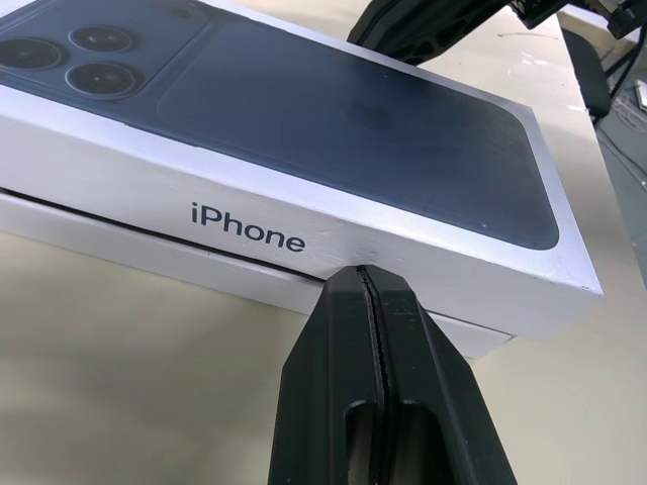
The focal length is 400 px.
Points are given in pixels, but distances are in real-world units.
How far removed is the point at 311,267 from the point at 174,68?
0.222ft

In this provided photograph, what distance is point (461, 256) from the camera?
9.1cm

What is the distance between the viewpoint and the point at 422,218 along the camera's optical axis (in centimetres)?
9.4

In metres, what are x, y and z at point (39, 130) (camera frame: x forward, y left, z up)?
(0.084, 0.061, 0.024)

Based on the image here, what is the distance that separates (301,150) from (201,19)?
72 millimetres

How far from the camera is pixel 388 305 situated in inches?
2.86

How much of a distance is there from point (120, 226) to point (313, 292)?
2.17 inches

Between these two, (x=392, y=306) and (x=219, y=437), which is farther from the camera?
(x=219, y=437)

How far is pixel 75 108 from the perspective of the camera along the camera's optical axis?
9.0 centimetres

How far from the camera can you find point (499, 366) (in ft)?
0.452

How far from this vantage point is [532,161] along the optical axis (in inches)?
5.25

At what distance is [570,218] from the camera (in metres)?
0.114

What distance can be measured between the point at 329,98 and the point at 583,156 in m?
0.210

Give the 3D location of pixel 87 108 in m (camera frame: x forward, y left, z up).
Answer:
(0.091, 0.054, 0.031)

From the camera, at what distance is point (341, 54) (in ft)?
0.473

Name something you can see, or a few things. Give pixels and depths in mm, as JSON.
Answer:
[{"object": "white box", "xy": [152, 254], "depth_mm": 113}]

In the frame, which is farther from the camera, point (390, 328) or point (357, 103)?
point (357, 103)
